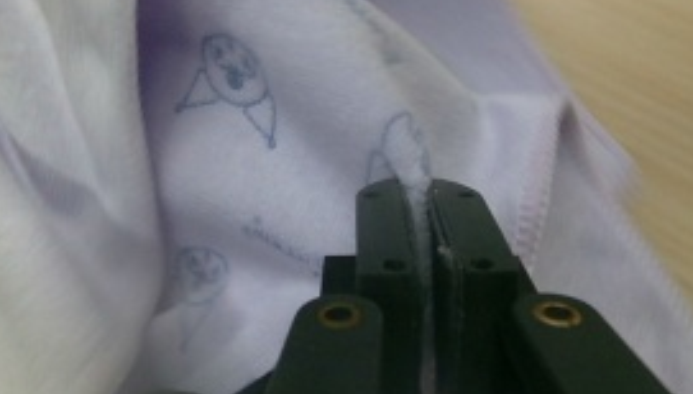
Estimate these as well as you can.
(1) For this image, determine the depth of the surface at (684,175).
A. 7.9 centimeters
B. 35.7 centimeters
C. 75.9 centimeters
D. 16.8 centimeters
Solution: D. 16.8 centimeters
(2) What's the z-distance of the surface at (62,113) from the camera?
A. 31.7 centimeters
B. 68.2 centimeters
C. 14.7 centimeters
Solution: C. 14.7 centimeters
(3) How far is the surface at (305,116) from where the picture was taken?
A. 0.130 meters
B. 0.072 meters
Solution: A. 0.130 meters
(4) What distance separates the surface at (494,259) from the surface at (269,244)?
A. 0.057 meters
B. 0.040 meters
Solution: A. 0.057 meters
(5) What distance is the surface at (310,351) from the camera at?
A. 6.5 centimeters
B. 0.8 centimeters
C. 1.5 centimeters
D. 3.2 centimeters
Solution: A. 6.5 centimeters
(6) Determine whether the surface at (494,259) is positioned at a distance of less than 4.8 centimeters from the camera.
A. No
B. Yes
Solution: A. No
